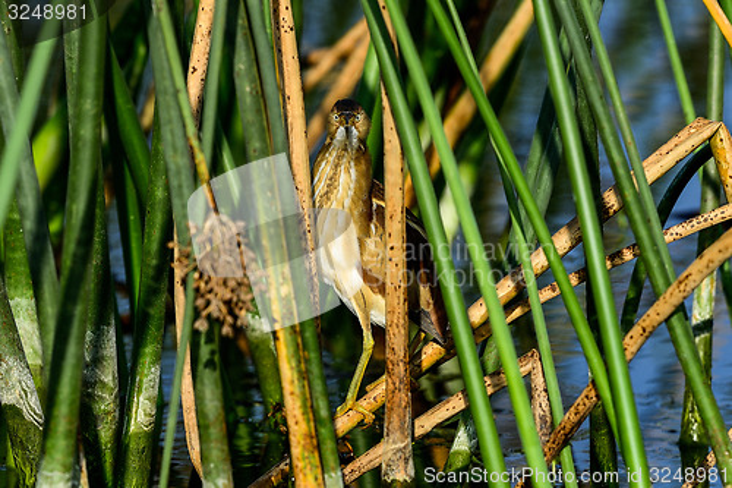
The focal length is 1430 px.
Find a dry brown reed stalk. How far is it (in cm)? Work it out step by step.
Location: (394, 305)
Edges: (385, 10), (398, 481)
Size in the image = √((398 − 385)² + (481 − 10)²) = 471 px
Real size ≈ 26.6 cm
Depth = focal length × real size / size in the image = 1430 × 26.6 / 471 = 80.8 cm
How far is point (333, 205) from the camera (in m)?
1.096
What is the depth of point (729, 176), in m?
0.937
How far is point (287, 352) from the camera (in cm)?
72.1
